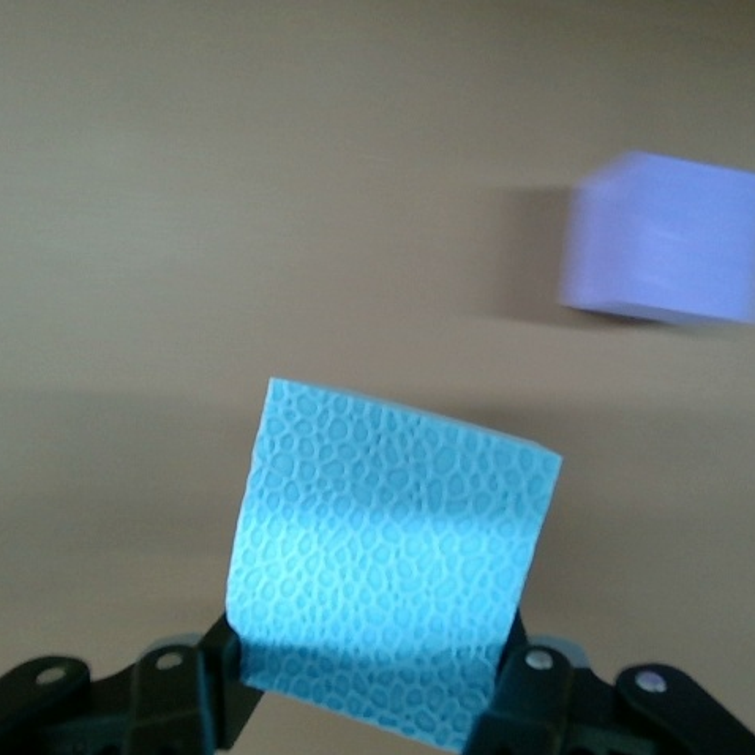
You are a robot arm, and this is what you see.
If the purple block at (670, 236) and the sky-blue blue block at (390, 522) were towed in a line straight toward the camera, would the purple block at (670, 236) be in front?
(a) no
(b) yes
a
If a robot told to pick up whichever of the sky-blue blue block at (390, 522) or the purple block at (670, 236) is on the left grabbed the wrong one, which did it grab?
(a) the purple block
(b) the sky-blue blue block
a
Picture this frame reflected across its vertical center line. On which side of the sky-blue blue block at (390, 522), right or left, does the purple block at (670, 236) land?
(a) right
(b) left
b
